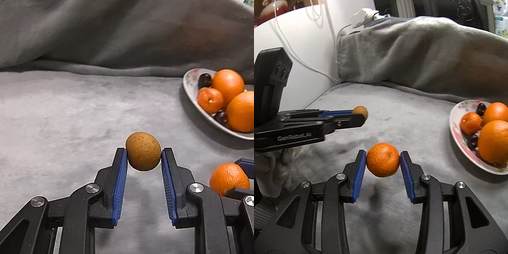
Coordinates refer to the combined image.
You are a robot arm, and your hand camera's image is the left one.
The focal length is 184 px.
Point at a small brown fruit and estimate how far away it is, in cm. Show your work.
Pixel: (142, 151)
Endpoints: (139, 131), (148, 171)
Size in the image = √((148 - 139)² + (171 - 131)²) = 41 px
Actual size ≈ 2.8 cm
Depth = focal length · actual size / size in the image = 184 · 2.8 / 41 = 12.6 cm
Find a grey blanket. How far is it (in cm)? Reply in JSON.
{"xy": [29, 116], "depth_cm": 18.9}
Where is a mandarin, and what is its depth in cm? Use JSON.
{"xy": [229, 178], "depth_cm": 12.3}
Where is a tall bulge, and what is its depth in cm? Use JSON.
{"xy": [88, 6], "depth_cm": 21.3}
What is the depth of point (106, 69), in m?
0.304
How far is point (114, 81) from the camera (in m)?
0.288
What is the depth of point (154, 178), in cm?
18.4
